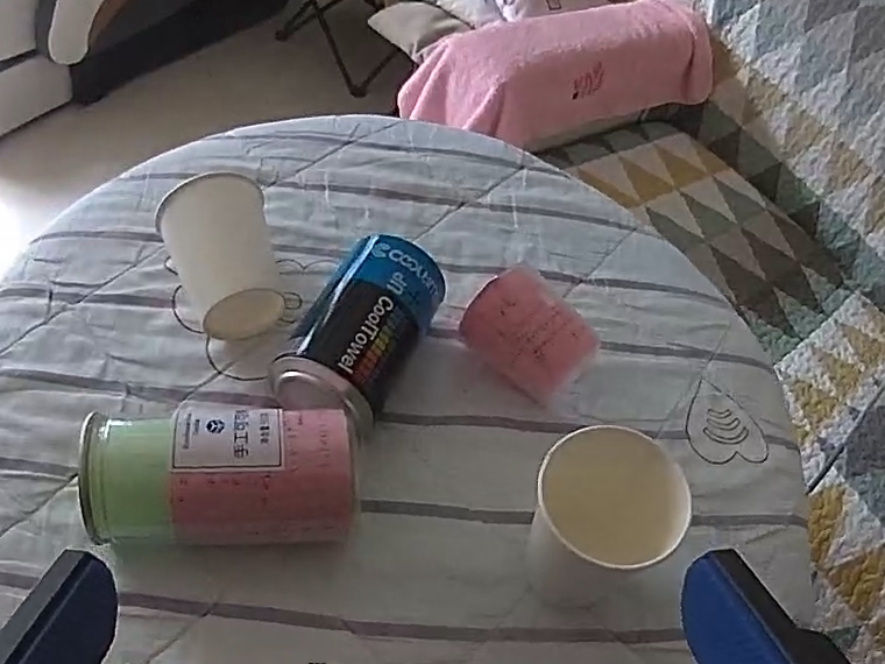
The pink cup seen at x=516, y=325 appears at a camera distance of 40.9 centimeters.
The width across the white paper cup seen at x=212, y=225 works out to 6.1 centimeters.
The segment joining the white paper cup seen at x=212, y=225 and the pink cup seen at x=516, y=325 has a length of 19.0 centimeters.
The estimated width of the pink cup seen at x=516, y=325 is 7.3 centimeters.
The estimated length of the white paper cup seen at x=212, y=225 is 10.6 centimeters.
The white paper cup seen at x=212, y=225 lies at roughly 41.9 centimeters from the camera.
